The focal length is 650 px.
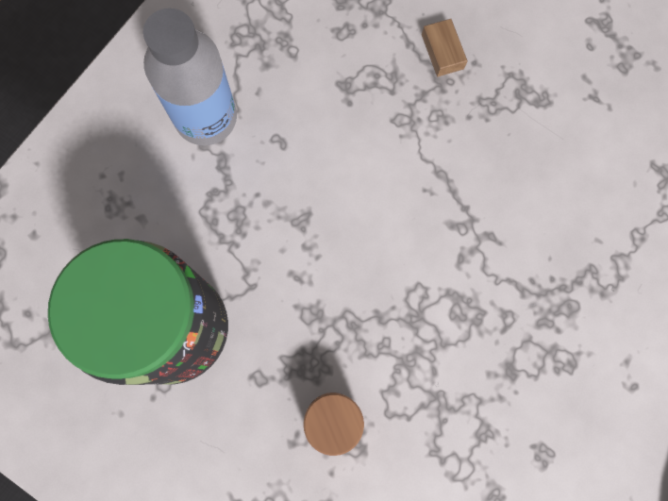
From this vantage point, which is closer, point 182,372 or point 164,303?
point 164,303

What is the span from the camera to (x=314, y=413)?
0.42 m

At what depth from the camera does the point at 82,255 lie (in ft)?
1.15

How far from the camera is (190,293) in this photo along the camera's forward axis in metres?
0.35

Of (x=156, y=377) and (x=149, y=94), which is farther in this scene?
(x=149, y=94)

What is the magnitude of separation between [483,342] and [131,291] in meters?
0.26

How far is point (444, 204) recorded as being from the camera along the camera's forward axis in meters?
0.50

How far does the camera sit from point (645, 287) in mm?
487

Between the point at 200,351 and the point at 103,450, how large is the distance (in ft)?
0.42

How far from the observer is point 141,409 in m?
0.46

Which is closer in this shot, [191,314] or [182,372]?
[191,314]

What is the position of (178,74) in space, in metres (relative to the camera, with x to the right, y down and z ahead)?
(-0.095, -0.108, 0.405)

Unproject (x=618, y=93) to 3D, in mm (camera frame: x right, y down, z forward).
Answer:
(228, -125, 518)

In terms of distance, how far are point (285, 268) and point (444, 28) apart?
225 millimetres

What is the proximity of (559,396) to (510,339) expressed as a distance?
0.176ft

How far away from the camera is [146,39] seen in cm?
38.6

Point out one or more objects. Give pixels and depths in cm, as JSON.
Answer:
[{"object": "bottle", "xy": [188, 77], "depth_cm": 40.8}, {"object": "cylinder", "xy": [333, 424], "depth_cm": 41.9}, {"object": "jar", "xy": [136, 315], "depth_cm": 34.5}, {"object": "block", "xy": [443, 47], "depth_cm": 50.7}]

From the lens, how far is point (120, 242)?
352 mm
